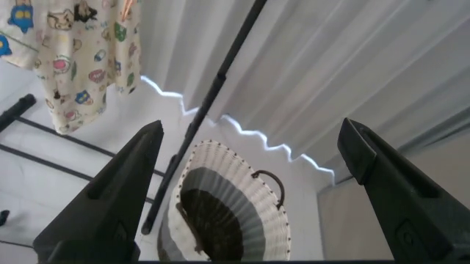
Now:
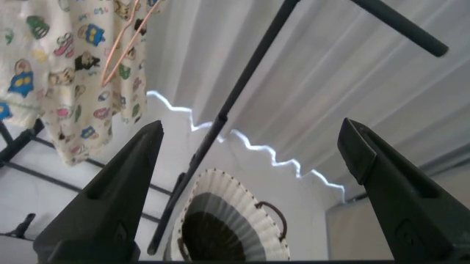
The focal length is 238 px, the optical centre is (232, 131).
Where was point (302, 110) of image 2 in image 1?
[292, 92]
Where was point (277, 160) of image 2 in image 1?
[268, 145]
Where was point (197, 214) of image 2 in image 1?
[192, 192]
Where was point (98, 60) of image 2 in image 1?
[95, 12]
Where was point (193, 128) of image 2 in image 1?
[184, 113]
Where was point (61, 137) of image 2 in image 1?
[56, 96]
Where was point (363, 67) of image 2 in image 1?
[351, 45]
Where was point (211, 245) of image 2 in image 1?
[206, 223]
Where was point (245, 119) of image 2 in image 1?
[235, 105]
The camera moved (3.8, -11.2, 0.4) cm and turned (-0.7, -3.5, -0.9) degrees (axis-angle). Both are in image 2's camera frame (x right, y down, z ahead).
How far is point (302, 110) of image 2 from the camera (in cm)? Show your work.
Same point in image 1: (292, 92)
Lens distortion: small
Corrected for the turn = (292, 92) rotated by (0.7, 3.5, 0.9) degrees = (309, 89)
Parallax in y = 89 − 110 = -21 px
Pixels from centre = 89 − 131 = -42 px
Depth = (focal length × move down − pixels from centre × move ahead) ÷ parallax = (238 × (-11.2) − (-42) × 0.4) ÷ (-21) = (-2665.6 − (-16.8)) ÷ (-21) = -2648.8 ÷ (-21) = 126.1 cm
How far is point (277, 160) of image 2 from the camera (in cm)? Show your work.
Same point in image 1: (268, 145)
Lens distortion: small
Corrected for the turn = (268, 145) rotated by (0.7, 3.5, 0.9) degrees = (283, 143)
Parallax in y = 143 − 160 = -17 px
Pixels from centre = 143 − 131 = 12 px
Depth = (focal length × move down − pixels from centre × move ahead) ÷ parallax = (238 × (-11.2) − 12 × 0.4) ÷ (-17) = (-2665.6 − 4.8) ÷ (-17) = -2670.4 ÷ (-17) = 157.1 cm
